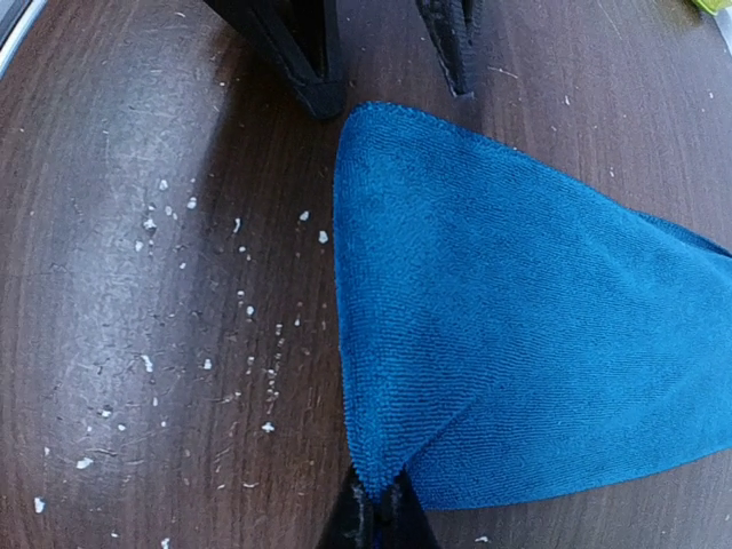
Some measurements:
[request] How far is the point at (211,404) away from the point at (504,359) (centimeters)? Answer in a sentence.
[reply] The direct distance between the point at (211,404) and the point at (504,359) works out to 10.6cm.
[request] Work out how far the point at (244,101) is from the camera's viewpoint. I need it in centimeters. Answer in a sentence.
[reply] Seen from the camera, the point at (244,101) lies at a depth of 13.5cm.
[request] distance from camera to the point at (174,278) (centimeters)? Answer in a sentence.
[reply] The camera is separated from the point at (174,278) by 11.9cm.
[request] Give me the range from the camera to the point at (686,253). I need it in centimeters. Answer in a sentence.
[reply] The scene depth at the point at (686,253) is 18.1cm.
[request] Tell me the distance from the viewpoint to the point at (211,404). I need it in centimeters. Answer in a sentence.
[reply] The camera is separated from the point at (211,404) by 11.7cm.
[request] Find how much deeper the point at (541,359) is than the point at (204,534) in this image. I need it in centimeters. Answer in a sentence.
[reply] Measured from the camera, the point at (541,359) sits behind the point at (204,534) by 3.5cm.
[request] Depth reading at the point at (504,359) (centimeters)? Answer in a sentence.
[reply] The point at (504,359) is at a depth of 13.7cm.
